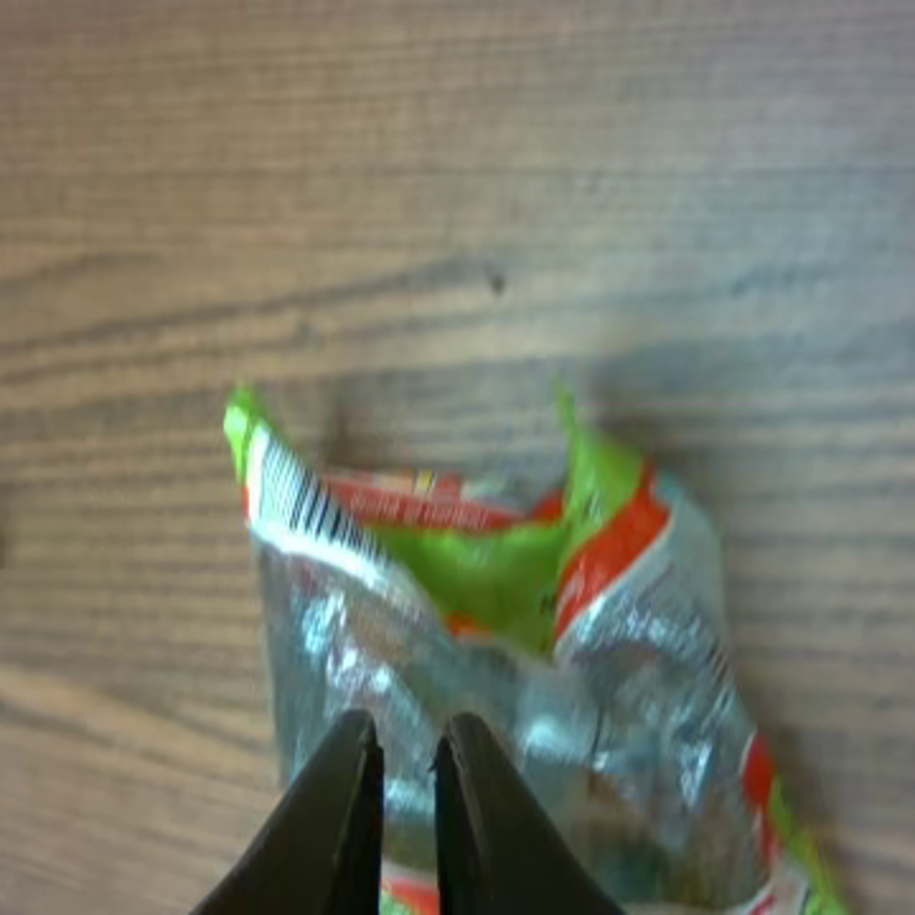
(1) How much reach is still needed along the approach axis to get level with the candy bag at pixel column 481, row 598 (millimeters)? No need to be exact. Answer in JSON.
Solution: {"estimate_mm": 71}
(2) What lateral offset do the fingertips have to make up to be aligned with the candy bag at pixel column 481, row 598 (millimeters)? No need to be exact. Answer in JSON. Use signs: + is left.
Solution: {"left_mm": -16}
